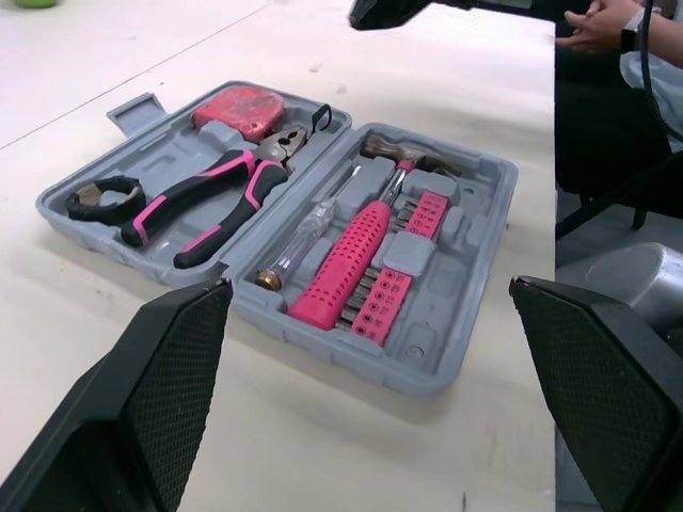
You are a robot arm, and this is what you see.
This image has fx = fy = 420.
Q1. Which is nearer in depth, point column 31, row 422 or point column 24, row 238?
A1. Point column 31, row 422

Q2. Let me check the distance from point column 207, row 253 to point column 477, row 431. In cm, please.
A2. 15.8 cm

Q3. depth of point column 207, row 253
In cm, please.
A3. 22.2 cm

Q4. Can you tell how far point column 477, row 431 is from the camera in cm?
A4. 18.0 cm

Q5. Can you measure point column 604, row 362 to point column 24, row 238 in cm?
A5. 28.8 cm

